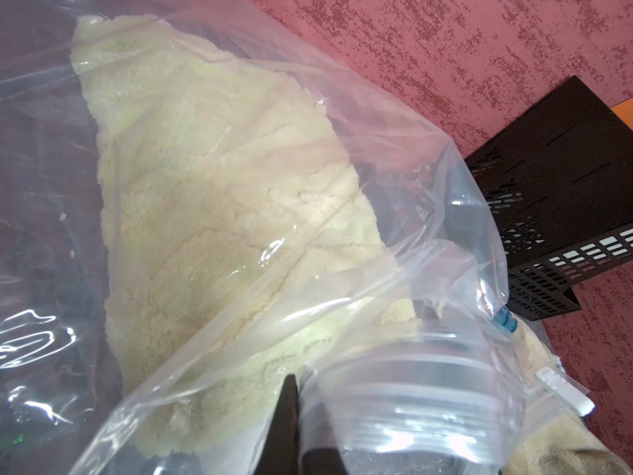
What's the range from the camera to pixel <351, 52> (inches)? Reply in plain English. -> The distance from the camera to pixel <351, 52> is 18.0 in.
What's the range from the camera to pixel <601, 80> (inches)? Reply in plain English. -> The distance from the camera to pixel <601, 80> is 18.8 in.
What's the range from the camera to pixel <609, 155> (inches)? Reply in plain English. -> The distance from the camera to pixel <609, 155> is 15.7 in.
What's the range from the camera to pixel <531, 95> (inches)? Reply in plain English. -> The distance from the camera to pixel <531, 95> is 19.8 in.
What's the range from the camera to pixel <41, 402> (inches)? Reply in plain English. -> The distance from the camera to pixel <41, 402> is 5.5 in.
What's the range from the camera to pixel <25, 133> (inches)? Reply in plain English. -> The distance from the camera to pixel <25, 133> is 7.5 in.
